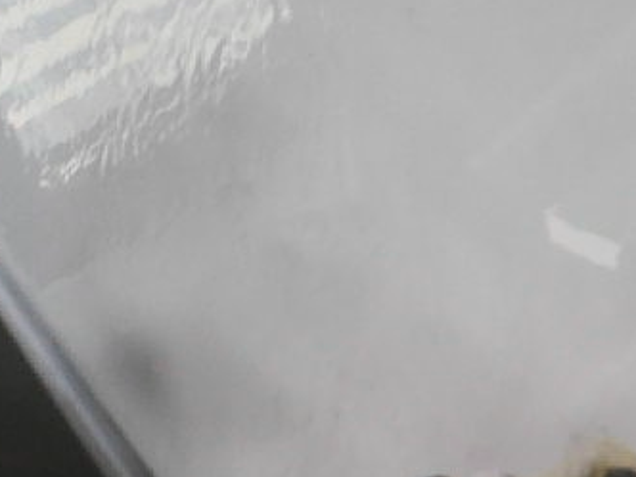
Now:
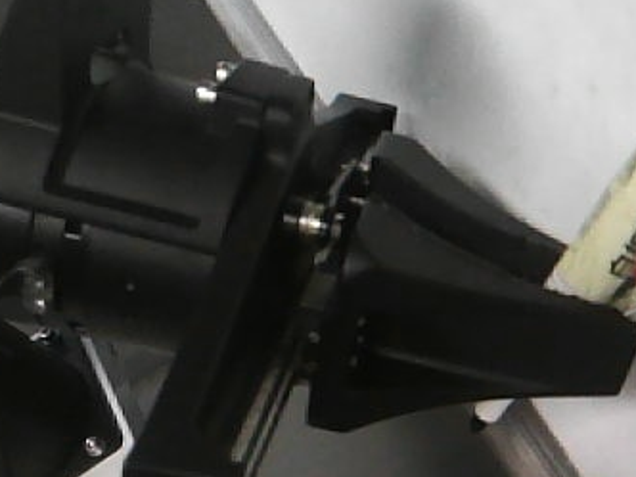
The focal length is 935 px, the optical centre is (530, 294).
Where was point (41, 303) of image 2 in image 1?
moved
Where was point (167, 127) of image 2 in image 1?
moved
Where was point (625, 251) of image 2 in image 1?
moved
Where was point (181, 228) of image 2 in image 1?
moved
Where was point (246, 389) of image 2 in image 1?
moved
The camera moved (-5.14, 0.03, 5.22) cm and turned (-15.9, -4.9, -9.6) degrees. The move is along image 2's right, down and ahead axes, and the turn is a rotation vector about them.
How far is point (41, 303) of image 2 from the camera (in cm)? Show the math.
Match in image 1: it moved, so can't triangulate
Depth ≈ 20.3 cm
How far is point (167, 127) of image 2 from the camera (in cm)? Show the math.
Match in image 1: it moved, so can't triangulate
Depth ≈ 19.4 cm
